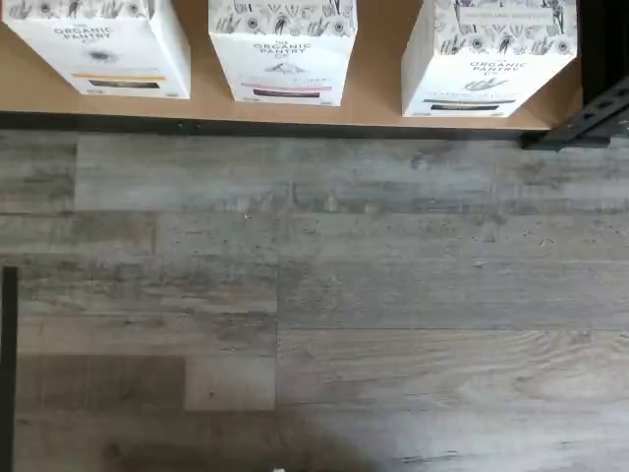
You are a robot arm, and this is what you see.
which one closer to camera, pixel 176,68 or pixel 246,383?

pixel 176,68

Quick one: depth of pixel 295,310?

71.8 cm

Could you check if pixel 194,375 is closer to the camera than 100 cm? True or false?

true

how far away is pixel 49,264 from the camera in this shot

71.6 cm

Tell me the distance between pixel 194,375 and pixel 463,440.

33.0 cm

Give me the range from the camera to pixel 463,440.

71.1 cm

How far is it from pixel 246,383 over to pixel 49,264?

27.6 cm

depth of pixel 516,303

73.0 cm

